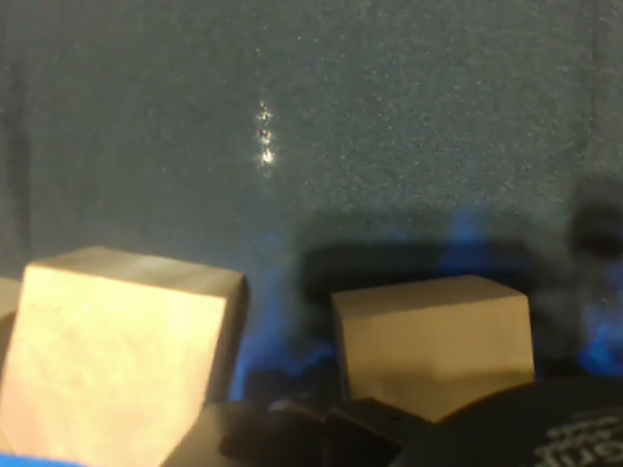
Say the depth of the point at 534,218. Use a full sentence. The point at 534,218 is at a depth of 24.2 cm.
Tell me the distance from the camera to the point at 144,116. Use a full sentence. In camera coordinates, the point at 144,116 has a depth of 23.3 cm.
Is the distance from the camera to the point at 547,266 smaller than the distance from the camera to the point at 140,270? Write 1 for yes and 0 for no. 0
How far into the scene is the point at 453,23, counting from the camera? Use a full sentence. In this image, the depth of the point at 453,23 is roughly 23.7 cm.
